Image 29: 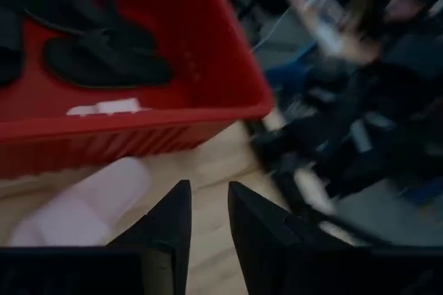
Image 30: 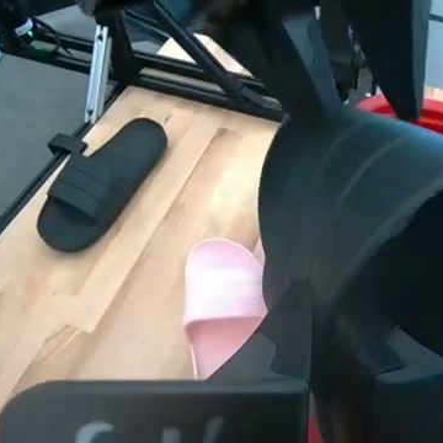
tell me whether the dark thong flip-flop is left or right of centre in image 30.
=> left
